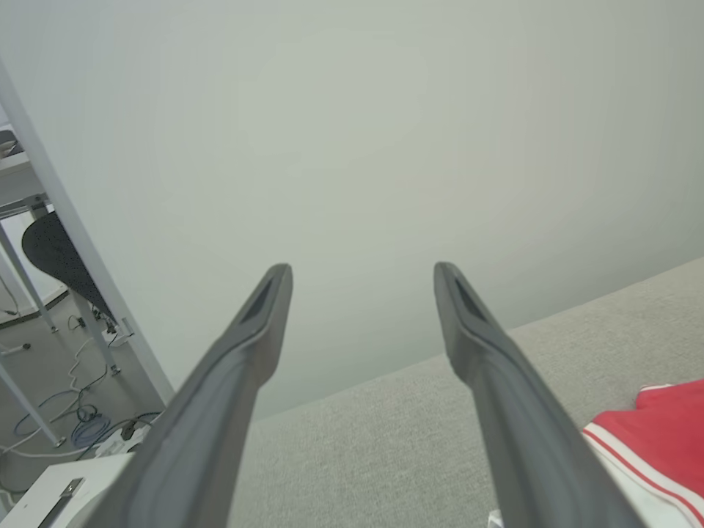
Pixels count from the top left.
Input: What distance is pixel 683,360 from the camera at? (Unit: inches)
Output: 13.0 in
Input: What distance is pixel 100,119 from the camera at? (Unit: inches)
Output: 18.8 in
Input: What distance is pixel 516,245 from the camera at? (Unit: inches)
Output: 25.8 in
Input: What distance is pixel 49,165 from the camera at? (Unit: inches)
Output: 19.2 in
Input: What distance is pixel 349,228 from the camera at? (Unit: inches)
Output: 23.3 in
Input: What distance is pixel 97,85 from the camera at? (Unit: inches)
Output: 18.2 in
